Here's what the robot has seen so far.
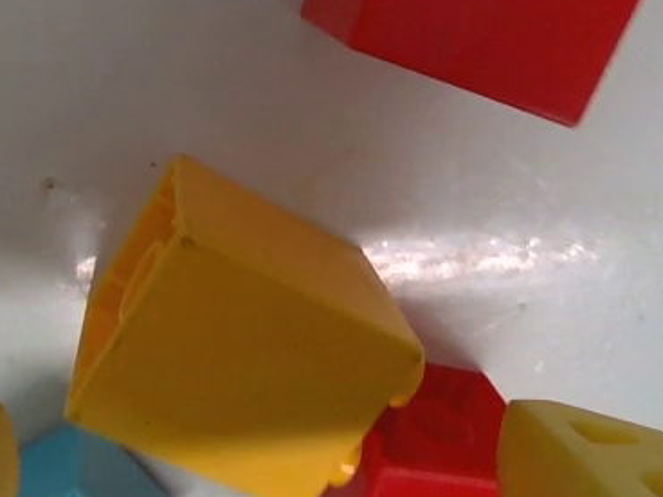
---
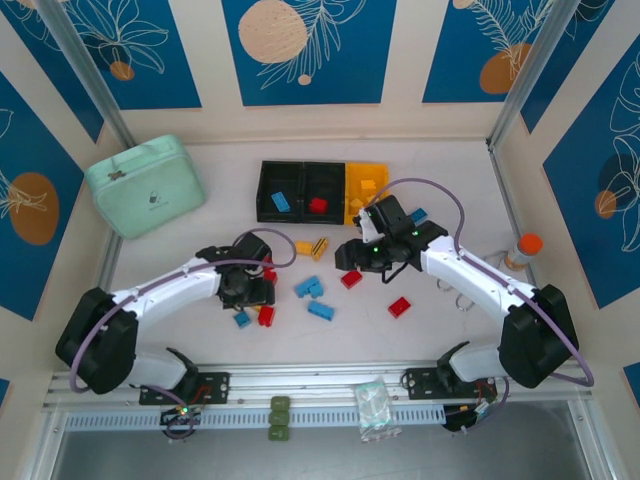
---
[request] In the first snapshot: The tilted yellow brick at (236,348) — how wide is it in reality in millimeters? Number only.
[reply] 49
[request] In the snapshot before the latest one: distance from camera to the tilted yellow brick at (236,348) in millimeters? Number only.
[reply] 91
